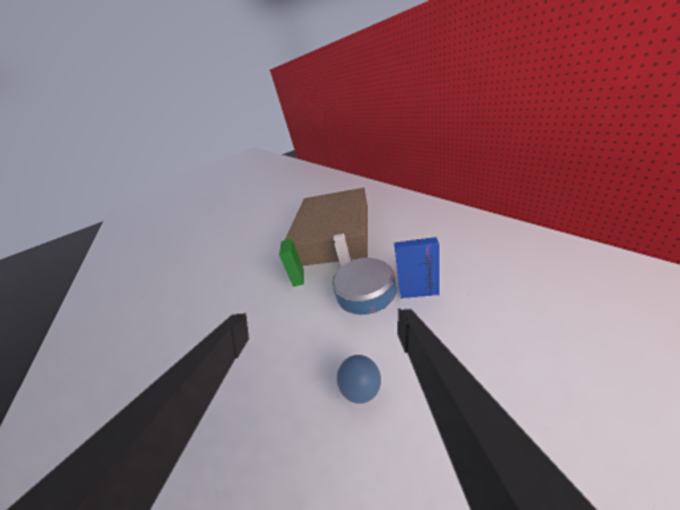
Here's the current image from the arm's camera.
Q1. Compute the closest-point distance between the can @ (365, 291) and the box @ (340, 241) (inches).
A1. 0.8

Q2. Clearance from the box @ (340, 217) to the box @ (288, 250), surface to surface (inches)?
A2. 0.4

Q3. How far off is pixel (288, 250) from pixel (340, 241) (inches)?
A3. 3.1

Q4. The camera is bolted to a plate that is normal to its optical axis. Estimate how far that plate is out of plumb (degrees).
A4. 34

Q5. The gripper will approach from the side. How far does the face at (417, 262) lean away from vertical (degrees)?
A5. 0

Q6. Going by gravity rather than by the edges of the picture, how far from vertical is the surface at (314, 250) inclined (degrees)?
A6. 0

